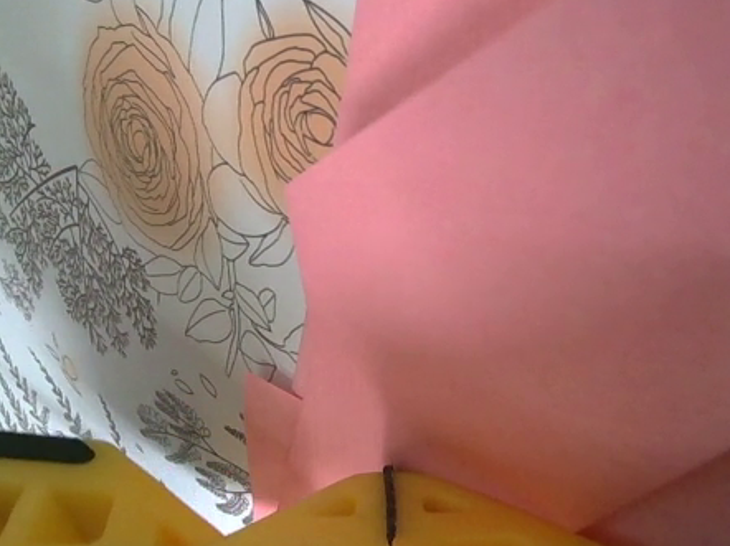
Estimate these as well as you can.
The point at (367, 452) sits 93 millimetres from the camera.
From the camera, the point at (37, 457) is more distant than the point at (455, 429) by 27 millimetres.
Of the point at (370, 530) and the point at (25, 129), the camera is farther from the point at (25, 129).
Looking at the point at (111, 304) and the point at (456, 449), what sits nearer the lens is the point at (456, 449).
